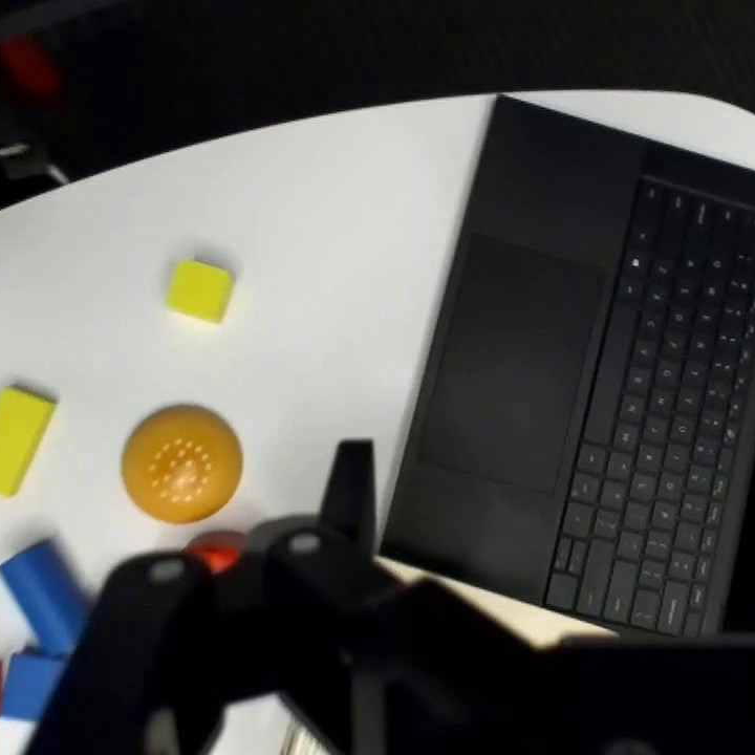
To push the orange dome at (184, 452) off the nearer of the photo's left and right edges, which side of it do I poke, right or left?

Right

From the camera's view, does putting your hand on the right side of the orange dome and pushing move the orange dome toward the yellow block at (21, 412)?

Yes

